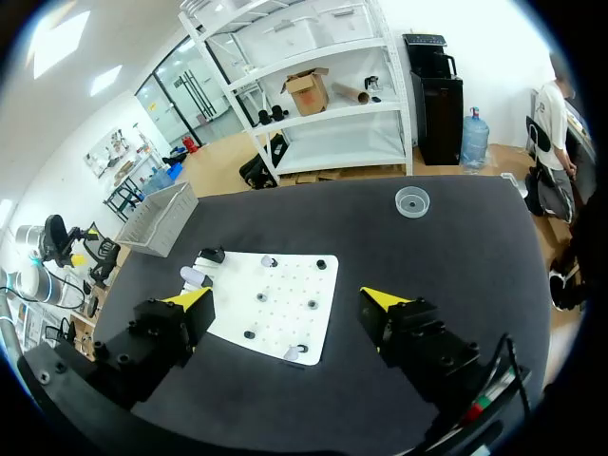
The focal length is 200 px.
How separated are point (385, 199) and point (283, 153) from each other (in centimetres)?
171.4

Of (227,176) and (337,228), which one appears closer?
(337,228)

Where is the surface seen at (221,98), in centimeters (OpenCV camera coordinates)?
(-130.2, -228.4, 304.1)

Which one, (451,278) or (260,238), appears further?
(260,238)

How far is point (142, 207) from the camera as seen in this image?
0.646 m

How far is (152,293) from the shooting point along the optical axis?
1.306 feet

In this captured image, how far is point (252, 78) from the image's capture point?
103.2 cm

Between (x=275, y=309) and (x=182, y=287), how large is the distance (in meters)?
0.239

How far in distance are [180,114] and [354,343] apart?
4.701m

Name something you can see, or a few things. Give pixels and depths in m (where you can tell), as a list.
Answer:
- board (286, 286): 0.285 m
- small clear round dish (410, 199)

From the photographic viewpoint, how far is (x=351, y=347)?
20.1cm

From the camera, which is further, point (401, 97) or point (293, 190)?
point (401, 97)

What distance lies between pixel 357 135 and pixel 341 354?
1.771m

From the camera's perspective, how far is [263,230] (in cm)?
39.1

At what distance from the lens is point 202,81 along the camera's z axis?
277.4cm

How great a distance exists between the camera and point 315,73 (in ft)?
3.196

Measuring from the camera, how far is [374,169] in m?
1.491

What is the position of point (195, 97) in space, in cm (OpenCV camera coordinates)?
(-190.4, -244.4, 305.0)
